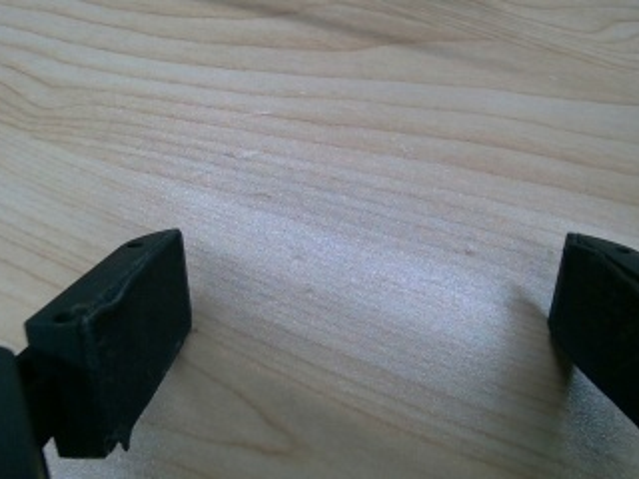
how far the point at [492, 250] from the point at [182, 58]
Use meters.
0.110 meters.
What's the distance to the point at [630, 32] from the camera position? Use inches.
5.5 inches.
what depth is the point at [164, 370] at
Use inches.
3.0 inches.
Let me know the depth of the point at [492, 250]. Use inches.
4.2 inches.
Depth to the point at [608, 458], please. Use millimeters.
85 millimeters.
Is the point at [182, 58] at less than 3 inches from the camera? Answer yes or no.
No.
